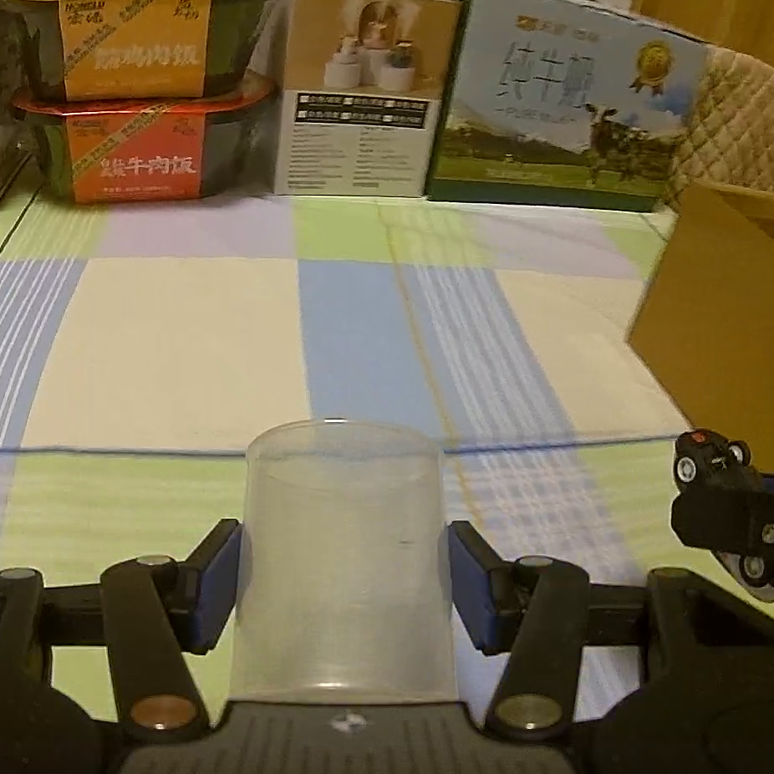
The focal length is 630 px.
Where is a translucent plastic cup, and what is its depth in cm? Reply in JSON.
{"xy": [343, 555], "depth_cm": 13.1}
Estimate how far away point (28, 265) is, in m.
0.382
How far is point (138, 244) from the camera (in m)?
0.417
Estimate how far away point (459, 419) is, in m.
0.332
